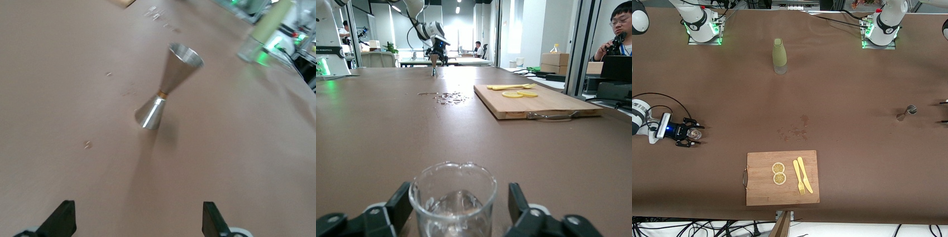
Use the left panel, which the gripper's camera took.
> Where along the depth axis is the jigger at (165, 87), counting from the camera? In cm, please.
It's roughly 28.6 cm from the lens.
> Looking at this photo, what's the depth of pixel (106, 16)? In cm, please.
It's 53.5 cm away.
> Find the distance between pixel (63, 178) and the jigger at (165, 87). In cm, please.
I'd say 16.3 cm.
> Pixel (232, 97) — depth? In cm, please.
About 52.8 cm.
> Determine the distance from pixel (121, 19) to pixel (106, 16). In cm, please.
It's about 3.9 cm.
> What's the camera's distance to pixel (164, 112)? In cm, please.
Its depth is about 35.7 cm.
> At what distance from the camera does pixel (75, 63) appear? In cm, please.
The camera is 34.0 cm from pixel (75, 63).
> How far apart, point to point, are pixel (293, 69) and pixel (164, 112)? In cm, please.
They're about 113.2 cm apart.
